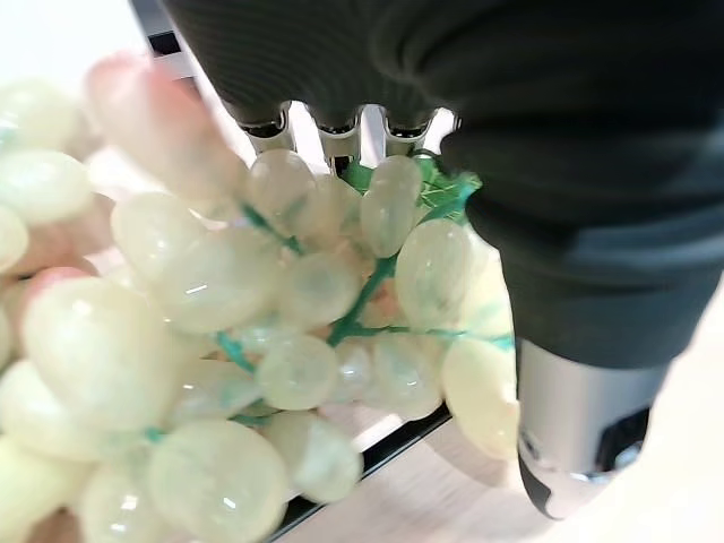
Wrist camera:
Q: Quick check: how far is the surface at 263,20 from the surface at 218,179? Reply in plain English.
A: Close to 2.1 inches.
Q: Length of the straight line joining the surface at 267,43 and the surface at 248,523? Reply in plain English.
A: I get 4.1 inches.
Q: Give me the range from the camera to the surface at 263,20. Reply in plain English.
A: It's roughly 2.3 inches from the lens.
Q: Give an estimate of the distance between the surface at 510,420 and the surface at 241,241. Reply in plain English.
A: Straight line: 3.7 inches.
Q: i need the depth for the surface at 510,420
Reply in plain English.
A: The depth is 4.1 inches.
Q: What distance separates the surface at 241,241 from the camera? Reply in plain English.
A: The surface at 241,241 sits about 3.9 inches away.
Q: which is nearer, the surface at 218,179 or the surface at 267,43
Reply in plain English.
A: That's the surface at 267,43.
